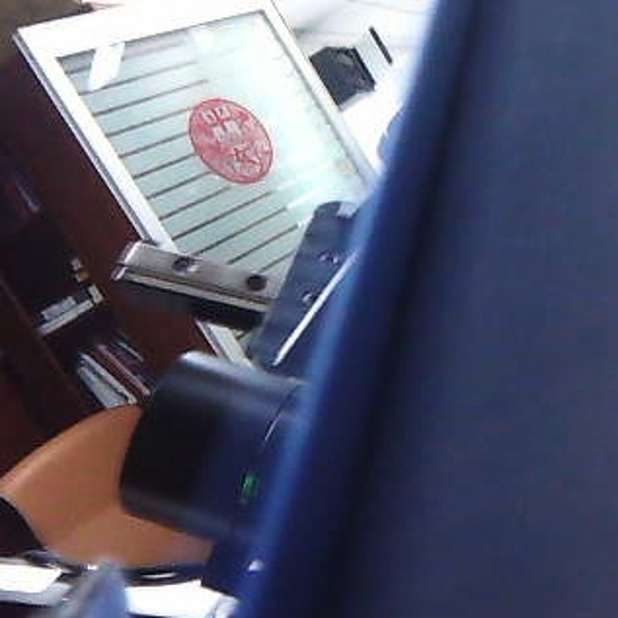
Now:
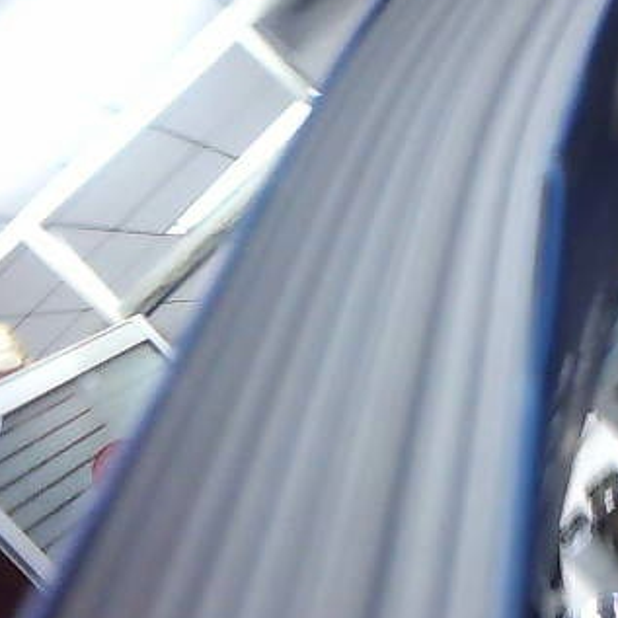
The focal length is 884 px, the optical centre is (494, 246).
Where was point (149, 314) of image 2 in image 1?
out of view
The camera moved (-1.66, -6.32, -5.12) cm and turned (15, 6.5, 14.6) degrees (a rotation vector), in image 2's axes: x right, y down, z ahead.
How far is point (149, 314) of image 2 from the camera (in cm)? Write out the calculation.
In image 1: out of view, so can't triangulate
Estimated depth ~ 288.7 cm
